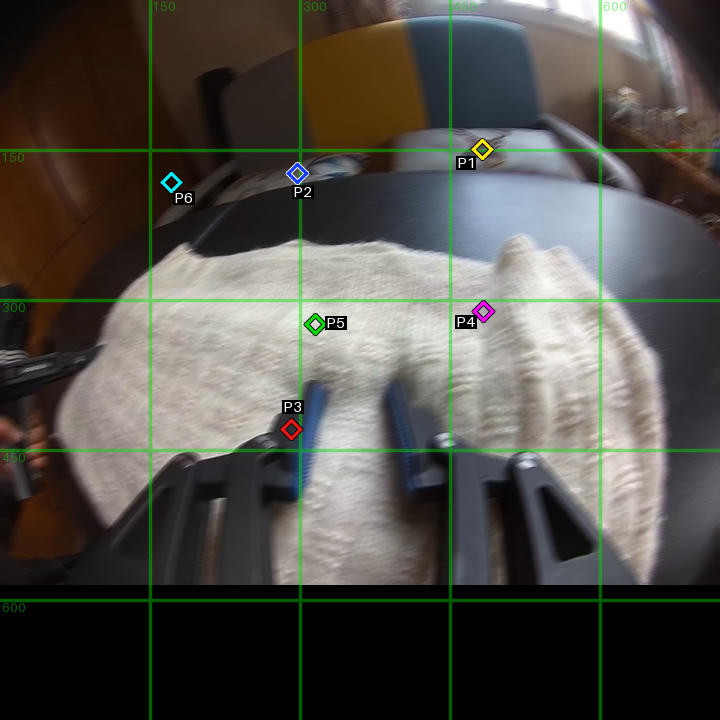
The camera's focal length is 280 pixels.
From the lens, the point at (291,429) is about eighty-six millimetres away.
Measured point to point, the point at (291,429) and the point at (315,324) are seventy-five millimetres apart.
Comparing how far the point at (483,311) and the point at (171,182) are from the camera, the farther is the point at (171,182).
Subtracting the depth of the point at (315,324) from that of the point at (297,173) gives five hundred thirty millimetres.
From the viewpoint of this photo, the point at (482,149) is five hundred thirteen millimetres away.
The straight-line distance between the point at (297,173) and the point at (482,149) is four hundred eighty-seven millimetres.
